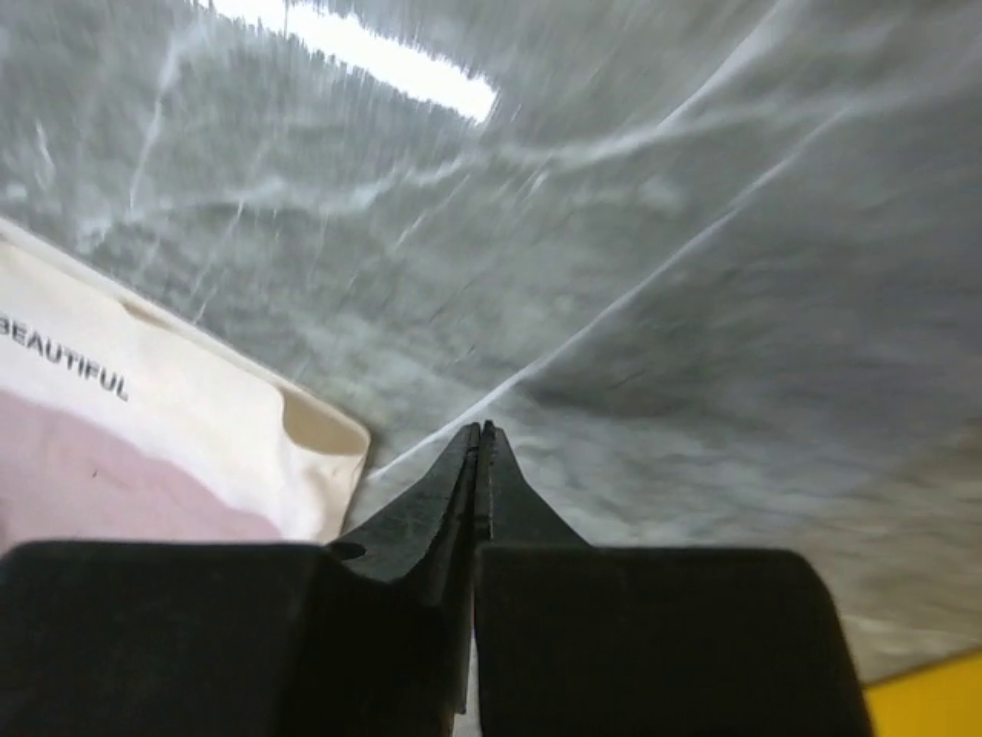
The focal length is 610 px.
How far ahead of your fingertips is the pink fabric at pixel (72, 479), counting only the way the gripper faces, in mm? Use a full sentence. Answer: The axial distance from the jaws to the pink fabric at pixel (72, 479) is 48 mm.
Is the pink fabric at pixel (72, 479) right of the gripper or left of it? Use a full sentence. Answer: To center on the pink fabric at pixel (72, 479), the arm must translate left.
